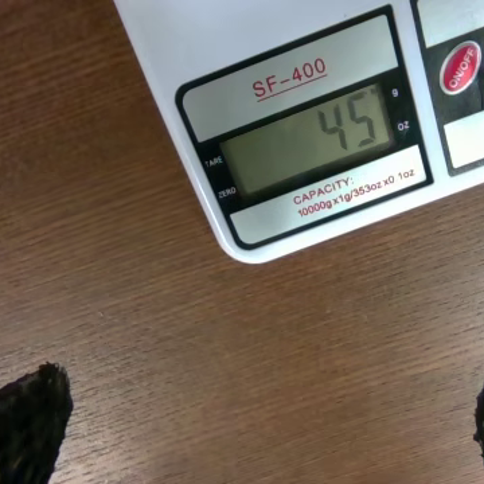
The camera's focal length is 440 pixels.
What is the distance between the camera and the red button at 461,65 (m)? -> 0.133 metres.
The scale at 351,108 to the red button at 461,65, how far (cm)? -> 3.6 centimetres.
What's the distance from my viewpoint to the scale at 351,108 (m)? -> 0.136 metres.
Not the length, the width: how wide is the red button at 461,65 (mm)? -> 11 millimetres.
